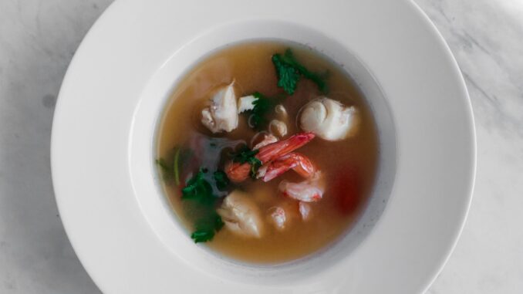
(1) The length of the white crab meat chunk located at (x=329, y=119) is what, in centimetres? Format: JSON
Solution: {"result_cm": 3.4}
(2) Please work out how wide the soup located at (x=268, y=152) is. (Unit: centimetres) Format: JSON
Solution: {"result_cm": 13.1}
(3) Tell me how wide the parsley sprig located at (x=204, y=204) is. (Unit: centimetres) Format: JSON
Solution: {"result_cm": 1.9}
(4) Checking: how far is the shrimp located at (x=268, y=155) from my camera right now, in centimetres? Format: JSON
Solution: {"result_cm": 47.6}
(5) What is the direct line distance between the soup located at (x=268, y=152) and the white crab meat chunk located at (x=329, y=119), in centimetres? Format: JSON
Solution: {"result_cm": 4.1}
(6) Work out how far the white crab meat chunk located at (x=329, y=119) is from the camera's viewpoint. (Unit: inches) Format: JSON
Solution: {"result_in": 18.8}
